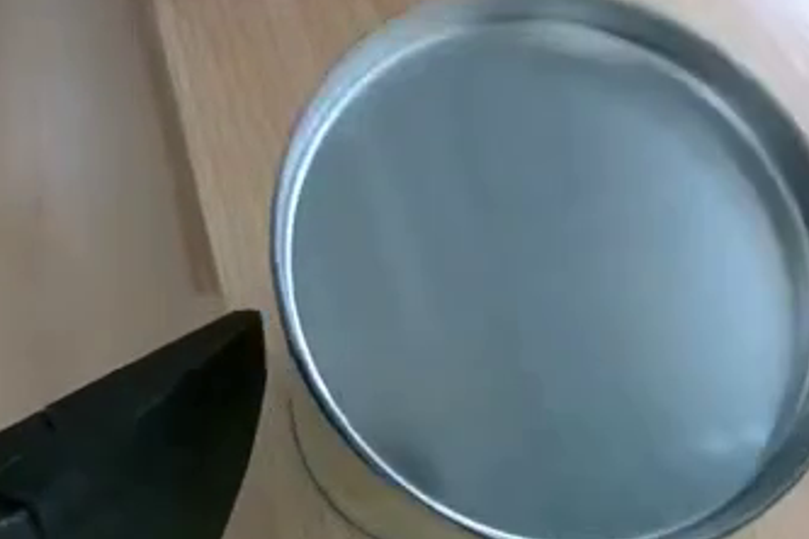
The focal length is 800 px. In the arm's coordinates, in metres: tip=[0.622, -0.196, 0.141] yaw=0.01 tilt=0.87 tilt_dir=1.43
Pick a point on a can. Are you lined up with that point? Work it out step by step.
Can: at (562, 261)
Going straight down, the gripper lands at: (557, 355)
Offset right in the picture ≈ -0.003 m
Offset up in the picture ≈ 0.007 m
Picture right, in the arm's axes = (cos(yaw), sin(yaw)) = (cos(0.01), sin(0.01)) = (1.000, 0.010)
Picture up, in the arm's axes = (-sin(yaw), cos(yaw)) = (-0.010, 1.000)
Move = offset right × picture right + offset up × picture up = -0.003 × (1.000, 0.010) + 0.007 × (-0.010, 1.000) = (-0.003, 0.007) m
New position = tip + move = (0.622, -0.196) + (-0.003, 0.007) = (0.619, -0.189) m
Length of the move = √((-0.003)² + 0.007²) = 0.008 m
Lined up (within 0.02 m)? 0.008 < 0.02, so yes
